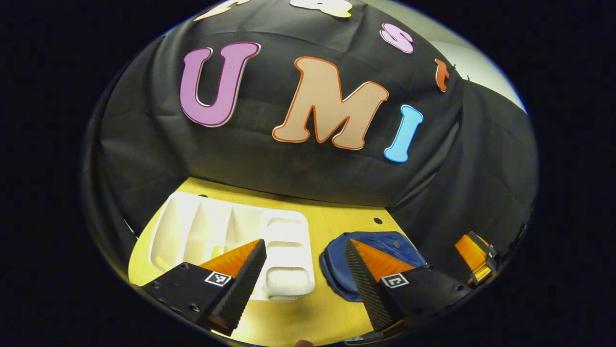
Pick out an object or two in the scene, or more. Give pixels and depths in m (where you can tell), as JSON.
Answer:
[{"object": "dark blue schoolbag", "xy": [336, 270]}, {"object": "yellow table", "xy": [337, 219], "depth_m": 0.634}, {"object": "white compartmented bookshelf", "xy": [231, 241]}]

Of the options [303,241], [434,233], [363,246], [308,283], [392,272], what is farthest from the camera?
[434,233]

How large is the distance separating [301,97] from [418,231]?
1.092 m

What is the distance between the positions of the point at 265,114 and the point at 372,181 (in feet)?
1.653

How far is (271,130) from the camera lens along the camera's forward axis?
1.374 feet

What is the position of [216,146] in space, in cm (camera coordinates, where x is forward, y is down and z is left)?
(43.1, -10.2, 29.4)

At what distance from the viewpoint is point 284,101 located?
1.193ft

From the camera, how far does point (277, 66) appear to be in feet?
0.963

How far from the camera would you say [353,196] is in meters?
0.663

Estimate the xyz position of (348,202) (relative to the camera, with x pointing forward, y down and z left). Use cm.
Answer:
(69.4, 15.5, -18.8)

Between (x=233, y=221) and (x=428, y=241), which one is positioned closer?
(x=233, y=221)

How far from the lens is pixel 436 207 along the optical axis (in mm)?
650

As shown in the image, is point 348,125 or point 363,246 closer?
point 363,246

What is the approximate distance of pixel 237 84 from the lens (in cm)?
29.4

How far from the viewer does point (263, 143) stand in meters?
0.448

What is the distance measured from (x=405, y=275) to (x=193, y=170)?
0.678 m

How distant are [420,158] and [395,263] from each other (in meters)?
0.695

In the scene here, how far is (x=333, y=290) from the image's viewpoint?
1.045ft
